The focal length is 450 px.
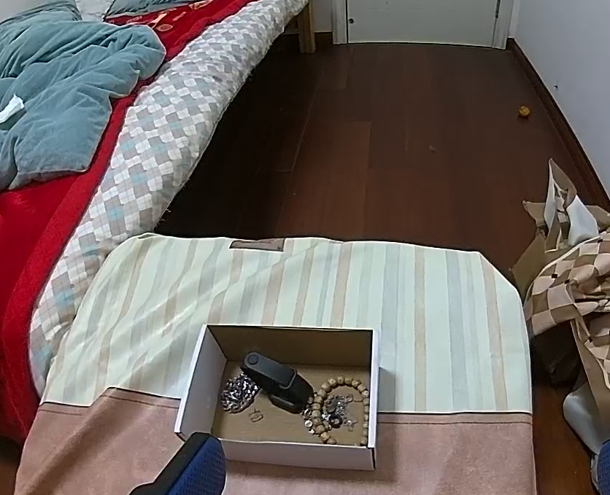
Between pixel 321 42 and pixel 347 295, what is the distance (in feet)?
7.050

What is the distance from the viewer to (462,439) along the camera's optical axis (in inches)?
15.46

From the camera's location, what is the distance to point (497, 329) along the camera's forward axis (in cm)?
46.5

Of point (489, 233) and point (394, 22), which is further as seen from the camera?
point (394, 22)

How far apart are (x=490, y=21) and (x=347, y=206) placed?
1.556m

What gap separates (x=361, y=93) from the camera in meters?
1.842

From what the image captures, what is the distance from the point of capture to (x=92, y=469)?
1.389 feet

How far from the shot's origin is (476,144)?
4.923 ft

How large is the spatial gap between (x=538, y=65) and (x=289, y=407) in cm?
194.6

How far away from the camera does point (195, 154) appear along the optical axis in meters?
0.891

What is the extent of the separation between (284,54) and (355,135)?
97.3cm

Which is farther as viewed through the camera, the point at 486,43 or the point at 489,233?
the point at 486,43

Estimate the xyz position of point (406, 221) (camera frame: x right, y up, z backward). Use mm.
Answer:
(287, 75, -1259)

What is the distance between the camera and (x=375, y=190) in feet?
4.507

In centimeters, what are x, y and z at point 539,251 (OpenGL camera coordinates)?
(50.0, 0.1, -87.5)

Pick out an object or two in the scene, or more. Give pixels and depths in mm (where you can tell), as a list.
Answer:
- wooden bead bracelet (341, 406)
- shallow white cardboard box (276, 452): 373 mm
- silver chain (239, 395)

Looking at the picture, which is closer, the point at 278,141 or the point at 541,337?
the point at 541,337

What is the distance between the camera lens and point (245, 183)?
147.8cm
